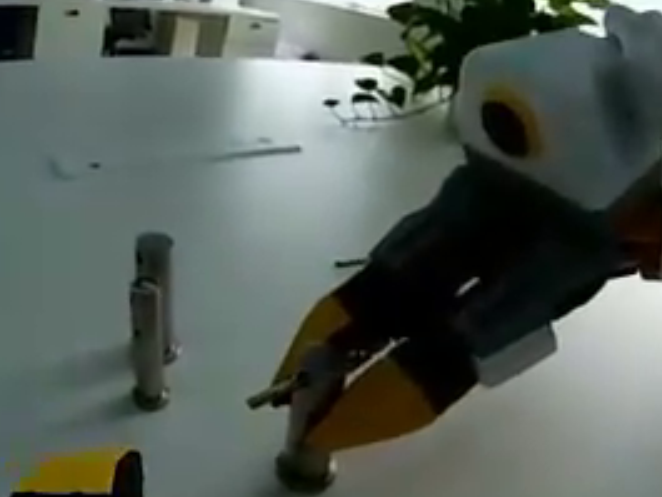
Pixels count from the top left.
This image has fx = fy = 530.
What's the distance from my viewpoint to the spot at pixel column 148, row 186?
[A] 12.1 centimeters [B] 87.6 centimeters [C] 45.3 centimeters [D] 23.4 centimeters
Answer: C
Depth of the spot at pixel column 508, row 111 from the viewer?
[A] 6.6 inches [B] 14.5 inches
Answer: A
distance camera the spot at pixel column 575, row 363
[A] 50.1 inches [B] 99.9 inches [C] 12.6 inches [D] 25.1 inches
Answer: C
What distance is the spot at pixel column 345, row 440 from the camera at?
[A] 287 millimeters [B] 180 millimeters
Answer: B
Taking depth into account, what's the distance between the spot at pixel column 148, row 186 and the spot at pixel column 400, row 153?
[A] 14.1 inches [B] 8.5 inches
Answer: A
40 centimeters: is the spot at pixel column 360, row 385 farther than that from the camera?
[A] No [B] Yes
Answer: A
